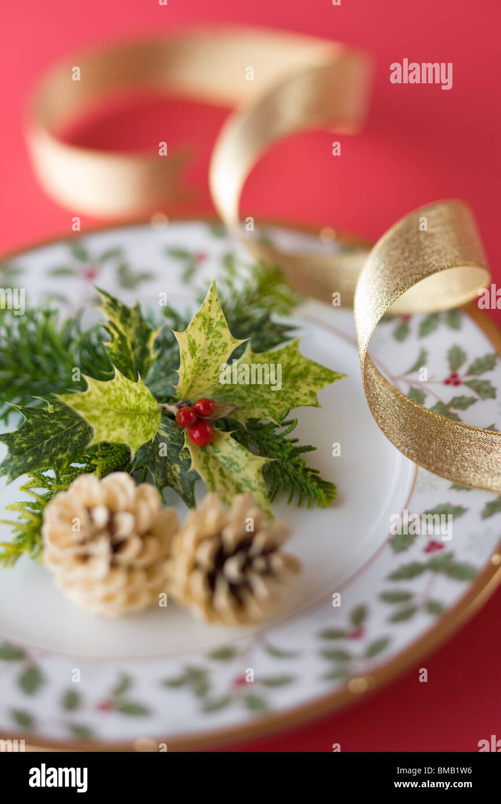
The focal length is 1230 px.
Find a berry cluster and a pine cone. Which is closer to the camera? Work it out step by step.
Berry cluster: at (197, 421), depth ≈ 38.3 cm
Pine cone: at (107, 542), depth ≈ 34.3 cm
Compare the depths: 34.3 < 38.3
Answer: pine cone
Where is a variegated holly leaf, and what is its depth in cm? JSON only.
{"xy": [271, 382], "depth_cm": 38.6}
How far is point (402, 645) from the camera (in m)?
0.351
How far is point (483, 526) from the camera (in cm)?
37.4
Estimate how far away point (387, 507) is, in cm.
38.8
